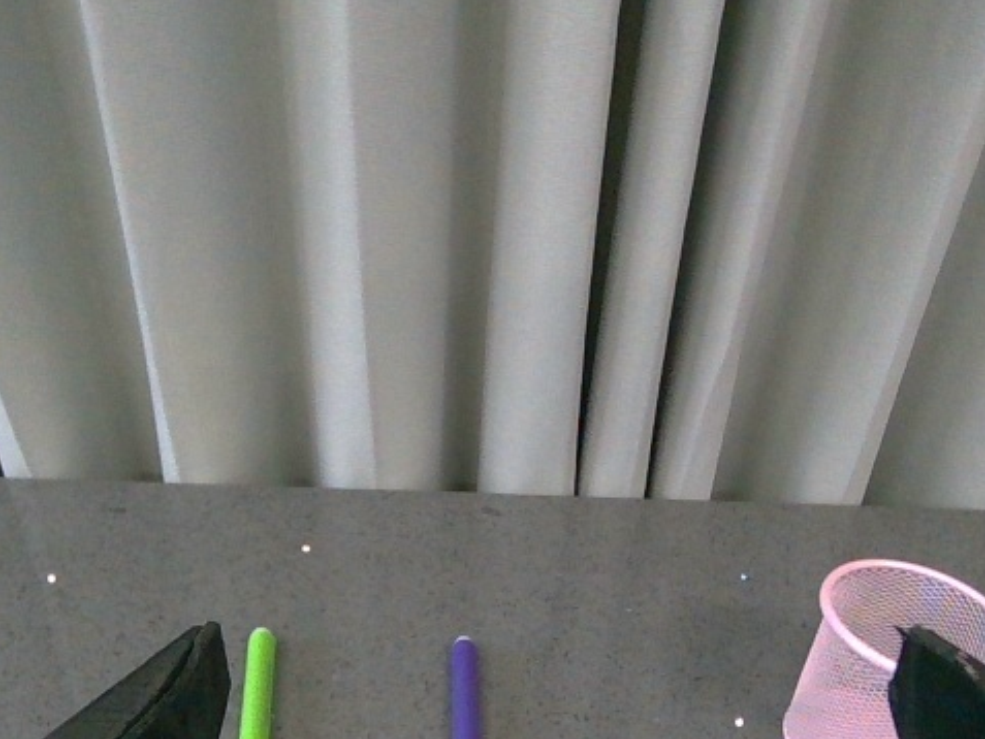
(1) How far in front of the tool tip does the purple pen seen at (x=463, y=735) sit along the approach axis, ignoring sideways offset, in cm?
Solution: 23.8 cm
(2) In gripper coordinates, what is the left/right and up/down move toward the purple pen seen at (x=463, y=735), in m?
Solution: 0.016 m to the left, 0.267 m down
